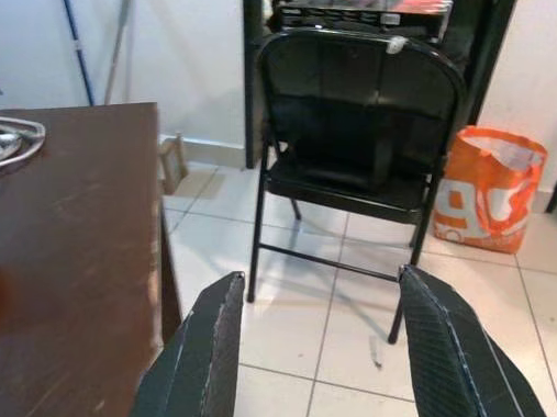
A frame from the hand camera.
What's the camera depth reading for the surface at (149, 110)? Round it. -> approximately 58 cm
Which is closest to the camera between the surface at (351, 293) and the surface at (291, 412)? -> the surface at (291, 412)
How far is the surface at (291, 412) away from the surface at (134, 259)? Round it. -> approximately 69 cm
